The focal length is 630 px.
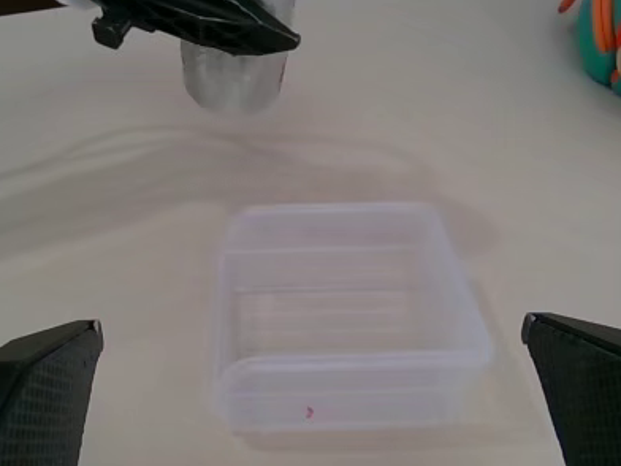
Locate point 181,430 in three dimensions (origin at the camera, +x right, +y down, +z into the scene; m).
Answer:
(-0.050, 0.077, 0.235)

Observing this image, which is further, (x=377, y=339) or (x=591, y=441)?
(x=377, y=339)

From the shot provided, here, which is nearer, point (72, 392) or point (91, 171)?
point (72, 392)

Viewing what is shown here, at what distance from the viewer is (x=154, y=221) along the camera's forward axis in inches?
13.58

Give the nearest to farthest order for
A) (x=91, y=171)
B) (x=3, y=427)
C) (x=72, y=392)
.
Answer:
(x=3, y=427), (x=72, y=392), (x=91, y=171)

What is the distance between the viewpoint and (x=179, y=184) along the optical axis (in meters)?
0.376

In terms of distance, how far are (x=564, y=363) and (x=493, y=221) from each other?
27.4 cm

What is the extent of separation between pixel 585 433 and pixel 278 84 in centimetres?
26.3

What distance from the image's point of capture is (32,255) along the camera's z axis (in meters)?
0.319

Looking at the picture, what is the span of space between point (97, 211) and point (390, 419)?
20.5 centimetres

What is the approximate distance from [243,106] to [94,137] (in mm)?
150

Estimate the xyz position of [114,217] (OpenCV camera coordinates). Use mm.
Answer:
(-110, -8, 346)

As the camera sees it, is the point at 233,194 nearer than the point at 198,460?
No

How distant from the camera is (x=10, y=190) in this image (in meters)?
0.365

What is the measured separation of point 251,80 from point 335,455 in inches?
6.91

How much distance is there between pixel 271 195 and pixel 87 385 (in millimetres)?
282

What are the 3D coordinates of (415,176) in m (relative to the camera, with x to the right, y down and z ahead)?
(0.064, -0.034, 0.393)

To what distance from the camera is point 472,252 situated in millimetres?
332

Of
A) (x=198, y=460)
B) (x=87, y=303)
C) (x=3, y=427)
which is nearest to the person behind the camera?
(x=3, y=427)

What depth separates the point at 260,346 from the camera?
273 mm

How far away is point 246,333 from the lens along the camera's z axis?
0.279m

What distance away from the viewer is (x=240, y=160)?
400 millimetres

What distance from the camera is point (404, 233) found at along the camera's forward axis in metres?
0.333
